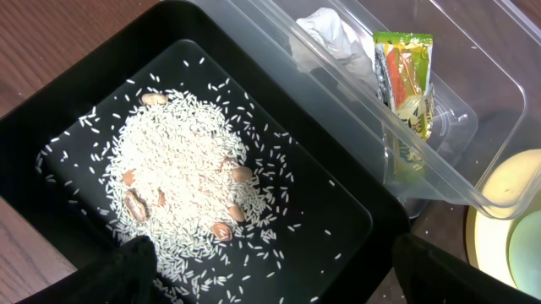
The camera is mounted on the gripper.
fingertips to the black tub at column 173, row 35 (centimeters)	21.6
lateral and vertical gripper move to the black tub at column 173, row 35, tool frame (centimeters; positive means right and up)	(-8.6, 6.0)
